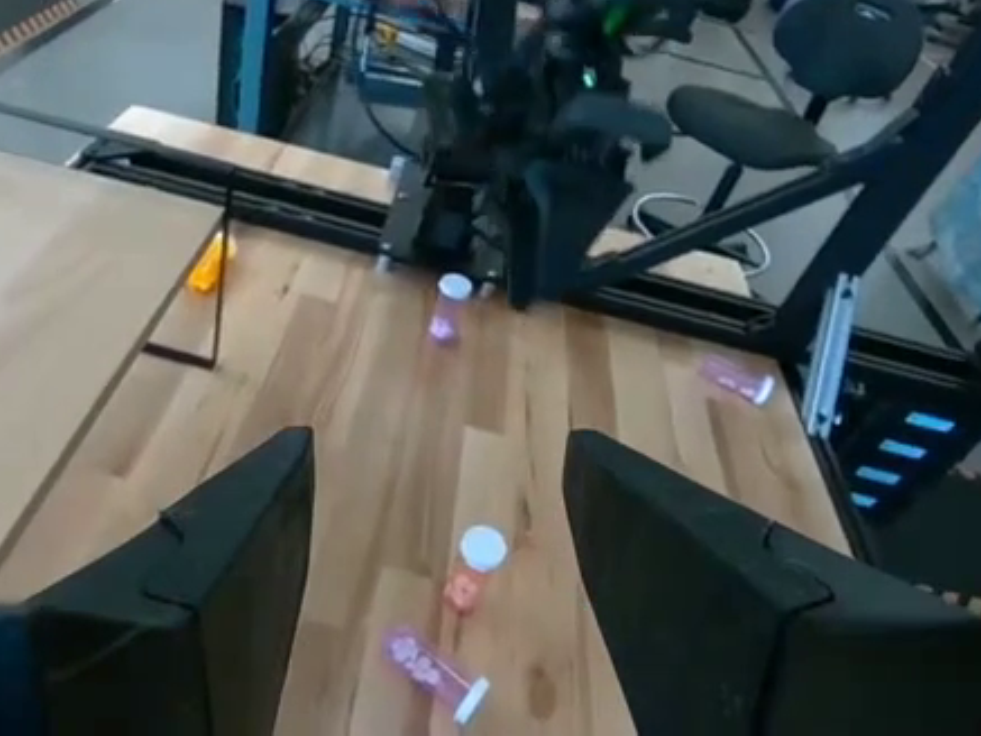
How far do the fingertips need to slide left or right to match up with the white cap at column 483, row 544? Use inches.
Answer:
Right by 1.9 in.
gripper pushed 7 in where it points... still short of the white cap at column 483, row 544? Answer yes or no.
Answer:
Yes.
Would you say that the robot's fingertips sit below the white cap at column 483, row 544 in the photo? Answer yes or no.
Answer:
No.
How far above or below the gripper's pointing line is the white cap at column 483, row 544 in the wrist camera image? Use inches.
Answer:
Down by 8.3 in.
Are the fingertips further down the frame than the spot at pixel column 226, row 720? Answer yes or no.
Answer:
No.
